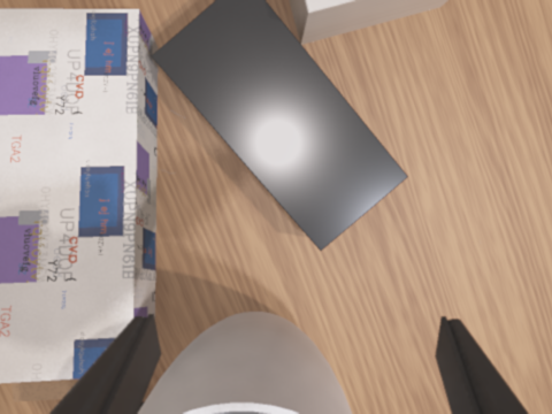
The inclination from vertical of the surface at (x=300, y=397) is 0°.
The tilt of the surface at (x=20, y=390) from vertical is 90°.
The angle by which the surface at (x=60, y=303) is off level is 17°.
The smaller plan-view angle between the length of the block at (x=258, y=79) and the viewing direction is 41°.
